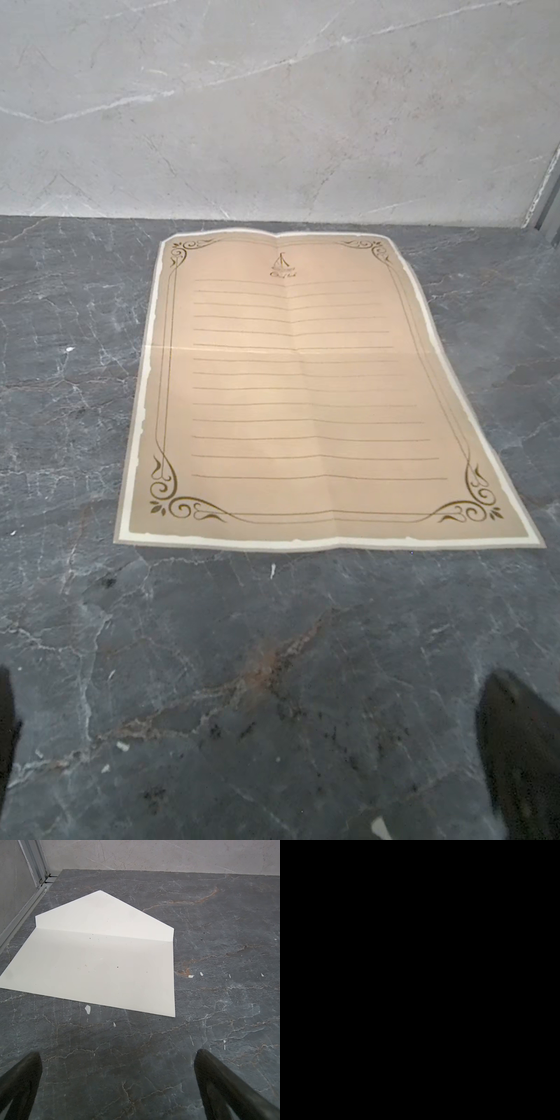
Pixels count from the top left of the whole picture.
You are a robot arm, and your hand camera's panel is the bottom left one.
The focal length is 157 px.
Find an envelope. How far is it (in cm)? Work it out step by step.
Location: (95, 971)
Endpoints: (83, 1002), (102, 891)
Span in pixels = √((102 - 83)² + (1002 - 891)²) = 113 px
True span ≈ 14.4 cm
Depth = focal length × true span / span in pixels = 157 × 14.4 / 113 = 20.0 cm
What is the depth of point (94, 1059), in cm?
14.6
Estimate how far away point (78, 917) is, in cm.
23.8
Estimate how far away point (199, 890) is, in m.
0.305
